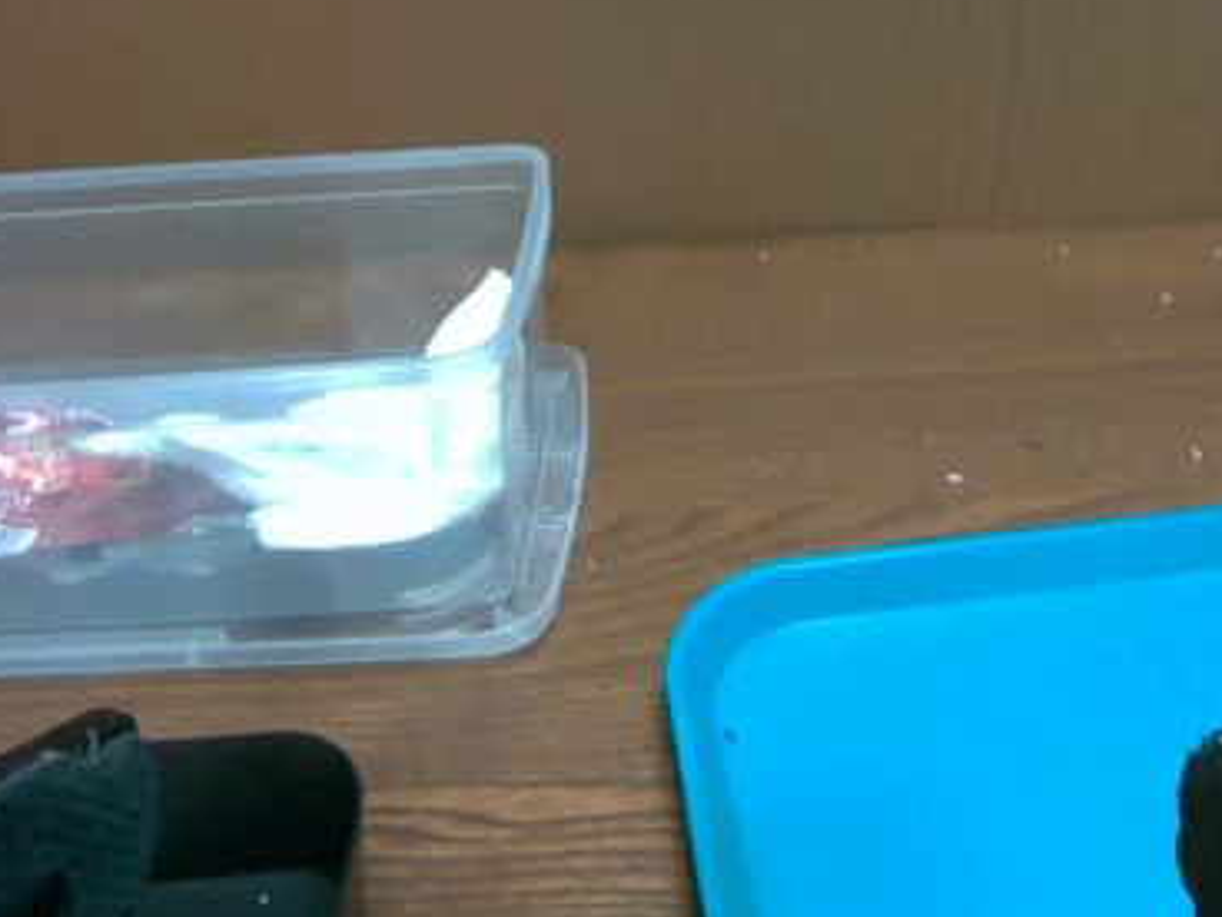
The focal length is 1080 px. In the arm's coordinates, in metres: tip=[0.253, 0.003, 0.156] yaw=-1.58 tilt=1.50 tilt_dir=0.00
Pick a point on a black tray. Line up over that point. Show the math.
Black tray: at (247, 902)
Going straight down, the gripper lands: below the picture
Error right in the picture ≈ -0.113 m
Error up in the picture ≈ 0.101 m
Picture right, in the arm's axes = (cos(yaw), sin(yaw)) = (cos(-1.58), sin(-1.58)) = (-0.009, -1.000)
Picture up, in the arm's axes = (-sin(yaw), cos(yaw)) = (1.000, -0.009)
Move = error right × picture right + error up × picture up = -0.113 × (-0.009, -1.000) + 0.101 × (1.000, -0.009) = (0.102, 0.112) m
Target = tip + move = (0.253, 0.003) + (0.102, 0.112) = (0.355, 0.115) m
Distance to move = √(0.102² + 0.112²) = 0.151 m
Lined up to begin with (within 0.02 m)? 0.151 ≥ 0.02, so no
